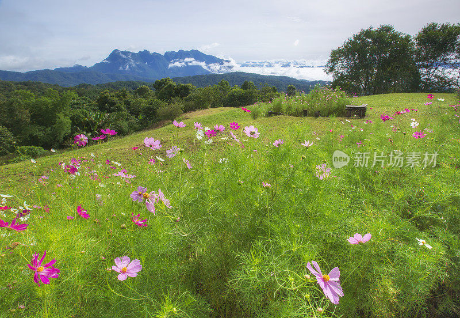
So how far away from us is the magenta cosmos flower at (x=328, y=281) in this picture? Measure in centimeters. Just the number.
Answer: 37.6
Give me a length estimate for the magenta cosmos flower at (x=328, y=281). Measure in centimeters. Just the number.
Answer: 7.0
